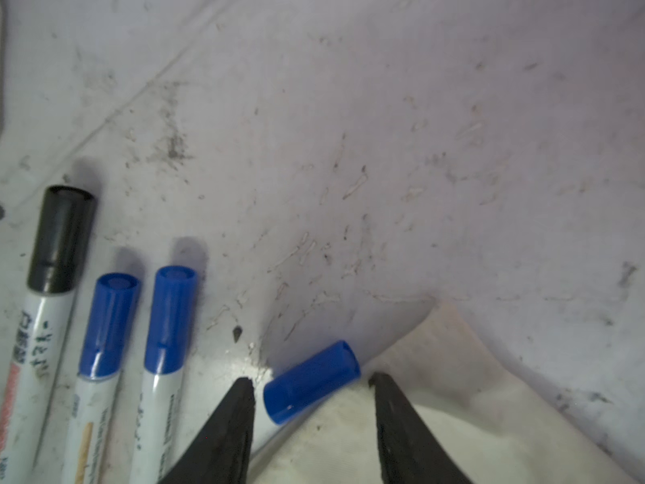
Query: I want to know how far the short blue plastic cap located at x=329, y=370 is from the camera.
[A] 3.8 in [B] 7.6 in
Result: A
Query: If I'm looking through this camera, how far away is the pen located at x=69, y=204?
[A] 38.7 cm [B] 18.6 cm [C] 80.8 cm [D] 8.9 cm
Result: D
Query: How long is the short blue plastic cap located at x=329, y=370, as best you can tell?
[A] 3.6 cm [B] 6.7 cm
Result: A
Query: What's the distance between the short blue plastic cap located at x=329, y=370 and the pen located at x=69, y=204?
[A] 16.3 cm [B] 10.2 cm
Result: B
